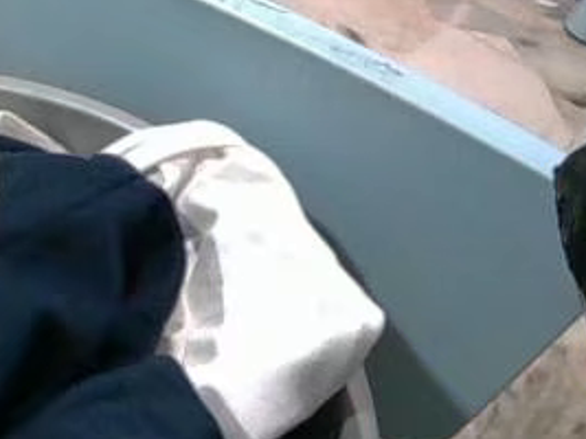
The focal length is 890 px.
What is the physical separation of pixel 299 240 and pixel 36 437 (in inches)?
5.86

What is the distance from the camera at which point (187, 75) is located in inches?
17.46

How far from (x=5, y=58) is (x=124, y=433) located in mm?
283

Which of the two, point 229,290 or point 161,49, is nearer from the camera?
point 229,290

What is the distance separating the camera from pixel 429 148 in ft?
1.37

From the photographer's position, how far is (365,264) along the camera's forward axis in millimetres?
462

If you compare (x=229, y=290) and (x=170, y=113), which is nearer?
(x=229, y=290)

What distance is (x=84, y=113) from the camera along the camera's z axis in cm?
43.2

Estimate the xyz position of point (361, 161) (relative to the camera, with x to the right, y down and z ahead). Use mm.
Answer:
(32, -29, 433)

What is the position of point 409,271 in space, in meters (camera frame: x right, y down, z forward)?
(0.057, 0.024, 0.455)

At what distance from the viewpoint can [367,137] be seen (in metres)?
0.43

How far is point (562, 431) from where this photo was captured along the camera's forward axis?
47.01 inches

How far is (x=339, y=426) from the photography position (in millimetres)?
350

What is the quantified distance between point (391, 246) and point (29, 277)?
0.21 m

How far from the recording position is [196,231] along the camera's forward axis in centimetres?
39.3

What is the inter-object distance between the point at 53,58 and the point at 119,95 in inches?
1.72

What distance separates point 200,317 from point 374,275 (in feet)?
0.44

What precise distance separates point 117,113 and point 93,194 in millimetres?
124

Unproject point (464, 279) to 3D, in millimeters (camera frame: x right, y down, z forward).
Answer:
(82, 28, 447)

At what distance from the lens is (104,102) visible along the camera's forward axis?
0.47m
